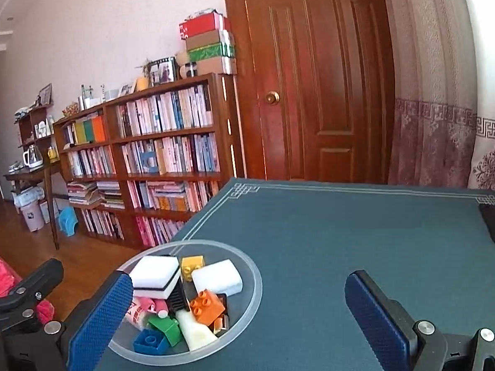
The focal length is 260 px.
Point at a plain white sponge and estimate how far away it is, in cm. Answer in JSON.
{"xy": [220, 276], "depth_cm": 32.4}
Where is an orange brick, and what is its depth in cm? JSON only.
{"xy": [205, 306], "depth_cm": 27.1}
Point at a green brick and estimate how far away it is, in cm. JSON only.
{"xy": [169, 325], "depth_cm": 25.3}
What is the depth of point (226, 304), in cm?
29.3
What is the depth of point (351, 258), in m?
0.359
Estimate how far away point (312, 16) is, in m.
0.958
